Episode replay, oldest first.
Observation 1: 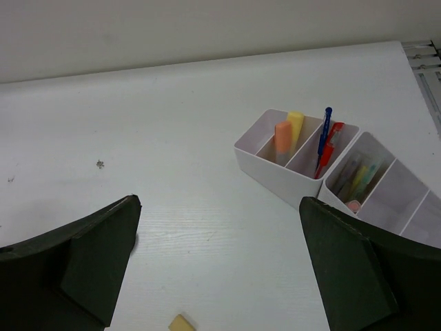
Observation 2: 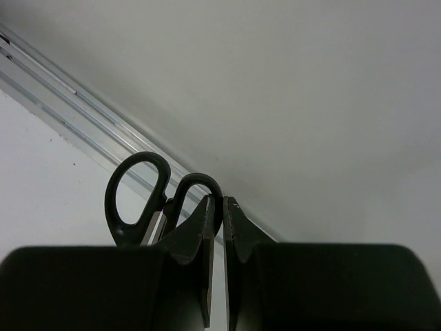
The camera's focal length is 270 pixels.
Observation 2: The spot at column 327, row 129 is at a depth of 31.2 centimeters.
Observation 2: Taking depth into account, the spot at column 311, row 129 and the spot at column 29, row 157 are 32.5 centimeters apart.
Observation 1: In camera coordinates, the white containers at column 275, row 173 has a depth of 37.9 centimeters.
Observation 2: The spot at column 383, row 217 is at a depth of 36.5 centimeters.
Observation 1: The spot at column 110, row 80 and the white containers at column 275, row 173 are 48.0 centimeters apart.
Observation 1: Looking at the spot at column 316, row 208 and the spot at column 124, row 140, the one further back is the spot at column 124, row 140.
